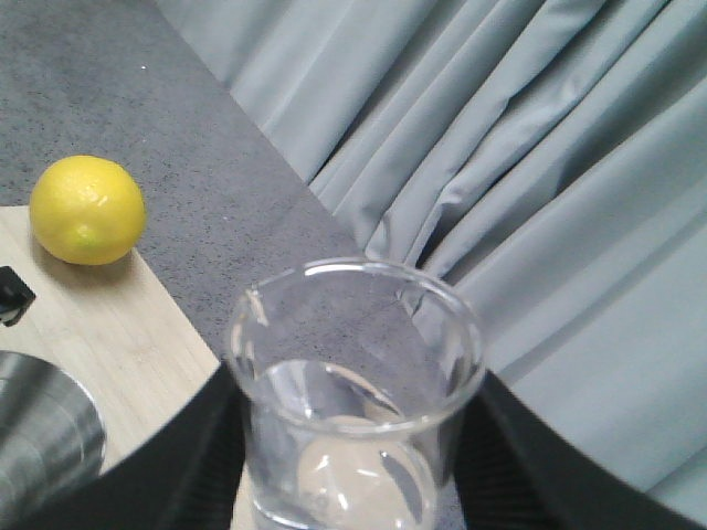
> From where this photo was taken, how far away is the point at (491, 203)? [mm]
589
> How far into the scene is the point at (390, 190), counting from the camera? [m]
0.676
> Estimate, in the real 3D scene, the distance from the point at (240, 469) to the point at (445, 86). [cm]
56.2
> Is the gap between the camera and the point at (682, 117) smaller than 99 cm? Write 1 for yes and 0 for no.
1
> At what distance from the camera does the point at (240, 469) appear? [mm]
102
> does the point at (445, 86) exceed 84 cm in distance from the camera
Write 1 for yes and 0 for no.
0
